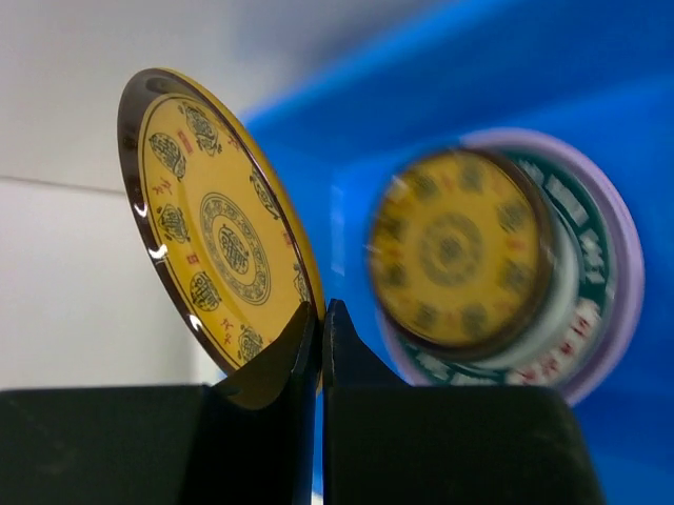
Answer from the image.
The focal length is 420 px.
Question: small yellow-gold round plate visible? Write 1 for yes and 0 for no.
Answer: 1

